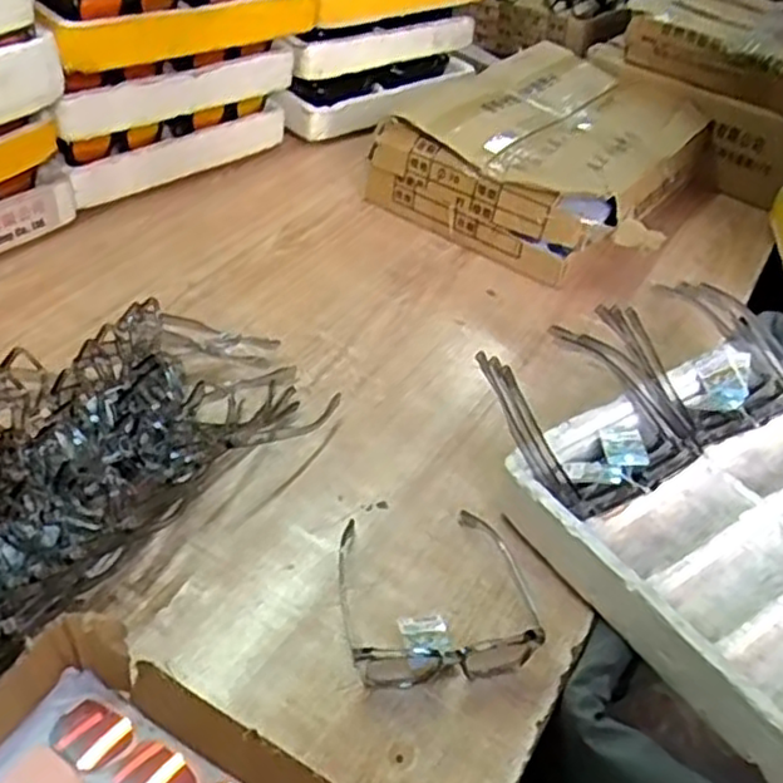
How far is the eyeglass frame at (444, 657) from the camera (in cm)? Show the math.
Opposite edges: (338, 598), (533, 600)
Real size ≈ 15.5 cm
Size in the image = √((533 − 338)² + (600 − 598)²) = 195 px
Focal length ≈ 810 px
Distance = focal length × real size ÷ size in the image = 810 × 15.5 ÷ 195 = 64.4 cm
